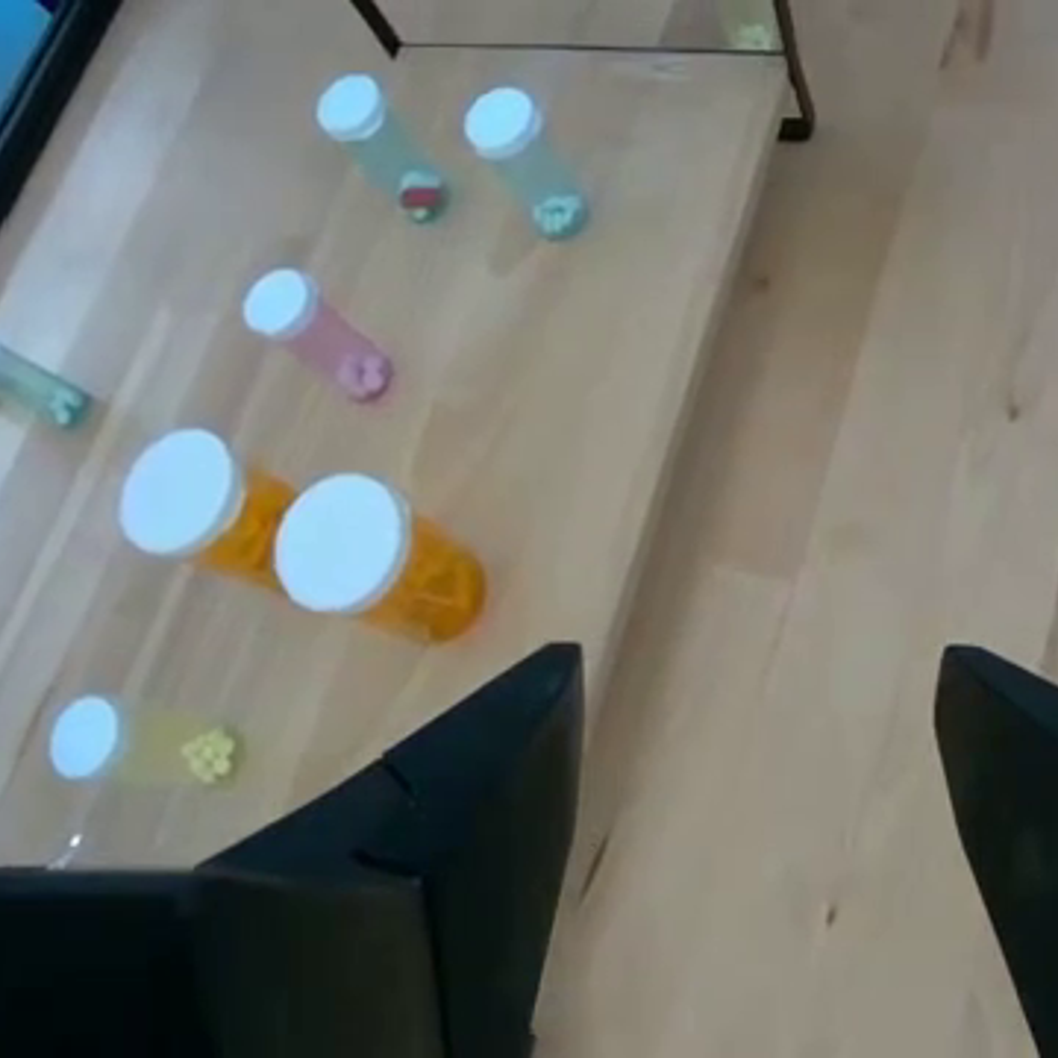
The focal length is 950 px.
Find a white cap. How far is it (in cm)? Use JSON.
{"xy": [342, 553], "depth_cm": 29.6}
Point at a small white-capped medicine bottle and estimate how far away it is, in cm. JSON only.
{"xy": [504, 127], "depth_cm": 33.7}
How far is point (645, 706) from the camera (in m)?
0.37
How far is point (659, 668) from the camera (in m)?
0.37
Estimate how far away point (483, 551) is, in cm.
36.1
